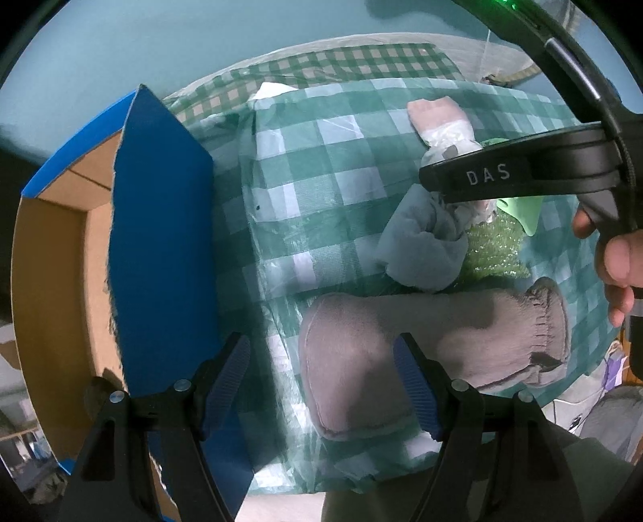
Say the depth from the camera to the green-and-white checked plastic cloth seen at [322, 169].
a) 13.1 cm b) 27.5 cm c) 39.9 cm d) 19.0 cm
d
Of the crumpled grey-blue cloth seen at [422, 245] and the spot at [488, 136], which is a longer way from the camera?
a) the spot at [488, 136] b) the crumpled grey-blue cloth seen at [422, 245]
a
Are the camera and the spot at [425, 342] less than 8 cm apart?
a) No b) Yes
a
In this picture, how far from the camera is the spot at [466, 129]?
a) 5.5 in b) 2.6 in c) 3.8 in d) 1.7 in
a
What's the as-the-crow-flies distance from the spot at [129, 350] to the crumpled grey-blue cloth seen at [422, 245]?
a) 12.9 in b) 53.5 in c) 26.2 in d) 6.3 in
d
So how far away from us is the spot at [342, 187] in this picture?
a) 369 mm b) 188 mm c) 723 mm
b
